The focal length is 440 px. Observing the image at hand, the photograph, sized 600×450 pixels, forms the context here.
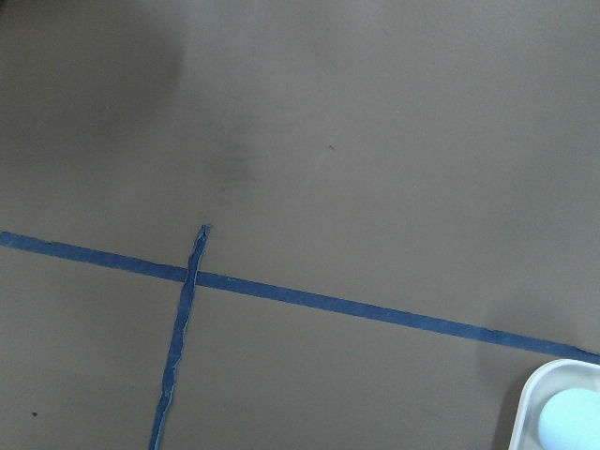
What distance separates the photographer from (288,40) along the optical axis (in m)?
0.307

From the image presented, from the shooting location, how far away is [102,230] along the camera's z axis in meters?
0.300

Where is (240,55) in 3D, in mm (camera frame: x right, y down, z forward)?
(-42, -120, 305)

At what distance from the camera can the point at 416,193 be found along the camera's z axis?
31.3cm

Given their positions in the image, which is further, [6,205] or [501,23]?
[501,23]

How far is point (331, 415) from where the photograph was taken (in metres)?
0.309

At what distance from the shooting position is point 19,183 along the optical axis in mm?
296

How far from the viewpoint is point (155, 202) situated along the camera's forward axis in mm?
302

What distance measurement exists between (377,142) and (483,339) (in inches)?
6.36

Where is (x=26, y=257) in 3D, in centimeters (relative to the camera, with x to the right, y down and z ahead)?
(-18.7, 2.0, 29.7)

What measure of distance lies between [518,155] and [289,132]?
6.61 inches

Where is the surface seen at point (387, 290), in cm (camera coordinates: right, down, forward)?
(6.2, 4.5, 31.2)

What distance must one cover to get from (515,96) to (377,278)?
167 millimetres

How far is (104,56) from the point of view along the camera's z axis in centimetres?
30.0

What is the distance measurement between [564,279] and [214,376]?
0.263m

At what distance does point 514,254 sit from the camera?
12.49 inches

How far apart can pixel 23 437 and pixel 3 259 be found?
0.123 m

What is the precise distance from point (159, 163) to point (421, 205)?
0.187 metres

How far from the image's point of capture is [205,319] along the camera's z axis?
0.304m
